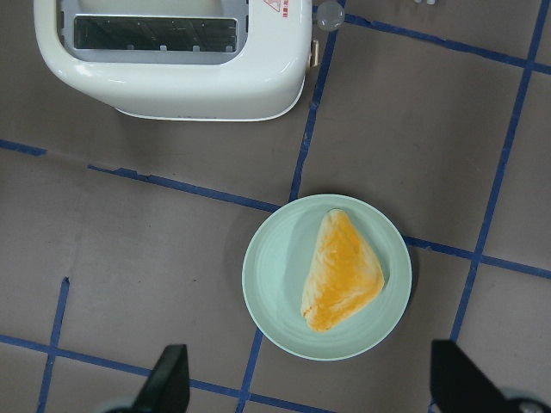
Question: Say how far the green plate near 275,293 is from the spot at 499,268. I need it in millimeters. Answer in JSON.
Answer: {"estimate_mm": 279}

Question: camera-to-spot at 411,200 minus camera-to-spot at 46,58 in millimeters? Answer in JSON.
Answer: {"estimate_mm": 172}

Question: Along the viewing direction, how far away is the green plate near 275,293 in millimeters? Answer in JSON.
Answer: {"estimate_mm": 486}

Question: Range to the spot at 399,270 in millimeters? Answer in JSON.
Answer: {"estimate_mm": 479}

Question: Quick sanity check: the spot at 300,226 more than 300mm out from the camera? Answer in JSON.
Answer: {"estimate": true}

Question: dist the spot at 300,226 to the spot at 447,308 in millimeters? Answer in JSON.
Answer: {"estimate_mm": 212}

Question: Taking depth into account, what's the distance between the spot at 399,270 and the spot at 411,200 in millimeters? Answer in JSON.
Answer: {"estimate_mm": 86}

